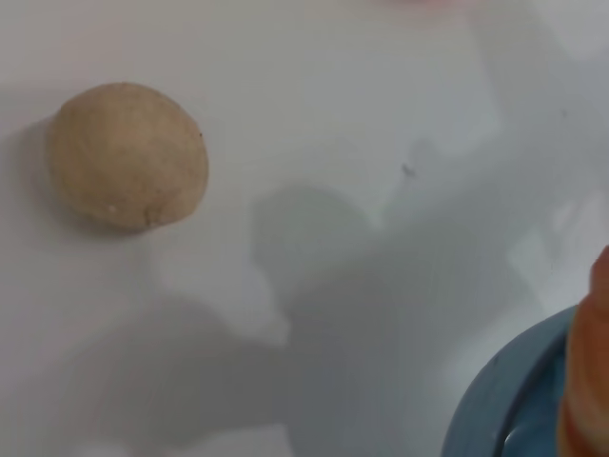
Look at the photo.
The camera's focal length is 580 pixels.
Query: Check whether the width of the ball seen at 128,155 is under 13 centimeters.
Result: Yes.
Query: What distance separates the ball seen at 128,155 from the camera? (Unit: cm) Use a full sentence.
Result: The ball seen at 128,155 sits 21.5 centimeters from the camera.
